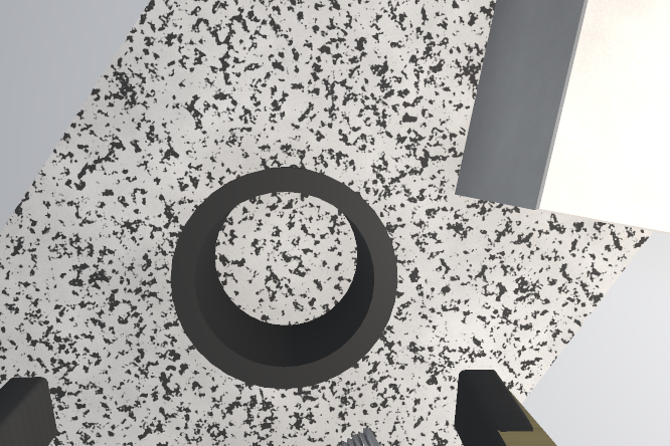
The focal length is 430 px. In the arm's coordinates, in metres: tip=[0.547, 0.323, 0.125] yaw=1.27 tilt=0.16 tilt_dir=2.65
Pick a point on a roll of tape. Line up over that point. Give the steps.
Roll of tape: at (281, 344)
Spot straight below the gripper: (277, 254)
Error right in the picture ≈ 0.002 m
Error up in the picture ≈ -0.039 m
Picture right, in the arm's axes = (cos(yaw), sin(yaw)) = (cos(1.27), sin(1.27)) = (0.296, 0.955)
Picture up, in the arm's axes = (-sin(yaw), cos(yaw)) = (-0.955, 0.296)
Move = error right × picture right + error up × picture up = 0.002 × (0.296, 0.955) + (-0.039) × (-0.955, 0.296) = (0.038, -0.010) m
New position = tip + move = (0.547, 0.323) + (0.038, -0.010) = (0.585, 0.313) m
Length of the move = √(0.038² + (-0.010)²) = 0.039 m
Lined up to begin with (within 0.02 m)? 0.039 ≥ 0.02, so no
